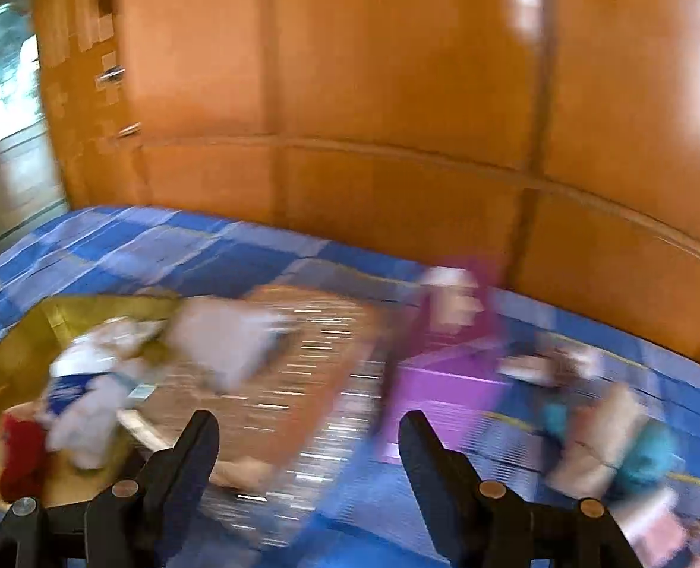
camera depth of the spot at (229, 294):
0.45 metres.
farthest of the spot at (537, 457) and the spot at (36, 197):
The spot at (36, 197).
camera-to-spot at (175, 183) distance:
0.68 metres.
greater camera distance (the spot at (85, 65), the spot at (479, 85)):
The spot at (85, 65).
